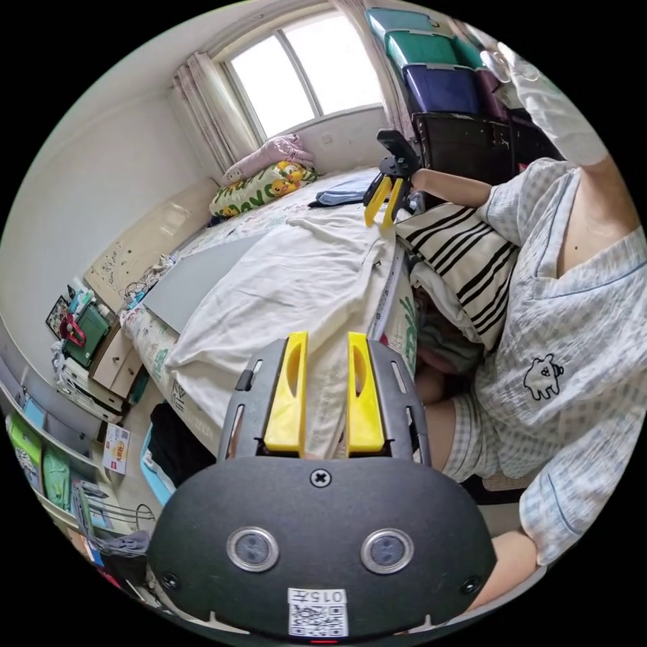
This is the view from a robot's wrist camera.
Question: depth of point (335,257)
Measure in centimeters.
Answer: 50.5 centimeters.

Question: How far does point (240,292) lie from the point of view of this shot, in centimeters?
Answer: 50.7 centimeters.

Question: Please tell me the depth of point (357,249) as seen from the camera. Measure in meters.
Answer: 0.496 meters.

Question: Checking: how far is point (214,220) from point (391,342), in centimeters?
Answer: 325.1 centimeters.

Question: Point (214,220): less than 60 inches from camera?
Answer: No.

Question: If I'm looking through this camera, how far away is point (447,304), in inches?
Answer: 19.9 inches.

